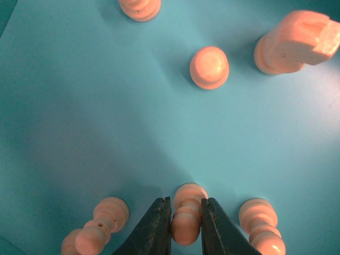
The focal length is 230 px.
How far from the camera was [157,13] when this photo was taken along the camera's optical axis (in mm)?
95

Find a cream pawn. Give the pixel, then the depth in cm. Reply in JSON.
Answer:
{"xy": [188, 209], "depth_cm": 8.9}

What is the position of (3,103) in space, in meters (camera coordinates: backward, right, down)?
(-0.115, -0.081, -0.012)

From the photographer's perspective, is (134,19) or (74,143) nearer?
(134,19)

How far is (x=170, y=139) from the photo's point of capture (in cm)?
10.4

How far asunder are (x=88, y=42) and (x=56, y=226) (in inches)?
3.72

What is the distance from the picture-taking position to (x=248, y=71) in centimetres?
9.4

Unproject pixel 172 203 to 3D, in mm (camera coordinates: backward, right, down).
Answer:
(-109, 1, 36)

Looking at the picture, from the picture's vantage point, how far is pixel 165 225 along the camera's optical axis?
0.251 ft

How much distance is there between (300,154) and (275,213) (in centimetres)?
2.8

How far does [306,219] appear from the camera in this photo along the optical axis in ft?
0.329

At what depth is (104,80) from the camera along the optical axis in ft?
0.343

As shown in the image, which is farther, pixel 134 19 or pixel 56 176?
pixel 56 176

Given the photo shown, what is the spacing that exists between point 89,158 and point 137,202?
3.2 cm

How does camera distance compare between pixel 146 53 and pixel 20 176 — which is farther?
pixel 20 176

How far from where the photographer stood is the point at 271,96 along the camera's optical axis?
0.094 meters

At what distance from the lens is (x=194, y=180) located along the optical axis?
0.347 feet

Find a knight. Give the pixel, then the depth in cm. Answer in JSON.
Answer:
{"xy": [297, 42], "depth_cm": 5.6}

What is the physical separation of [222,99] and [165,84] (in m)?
0.026
